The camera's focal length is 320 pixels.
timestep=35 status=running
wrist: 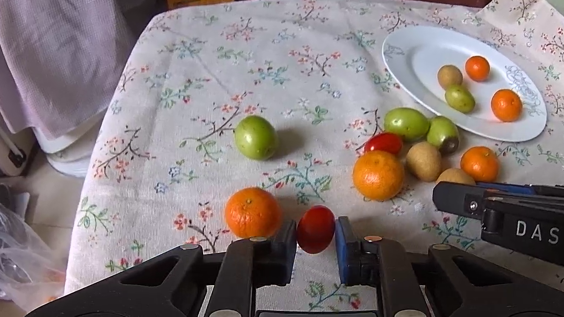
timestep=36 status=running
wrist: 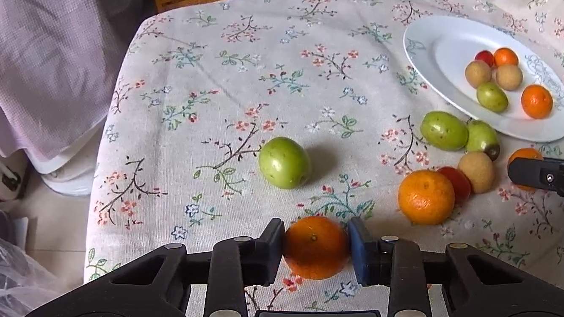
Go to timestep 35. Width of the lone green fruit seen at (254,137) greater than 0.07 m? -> No.
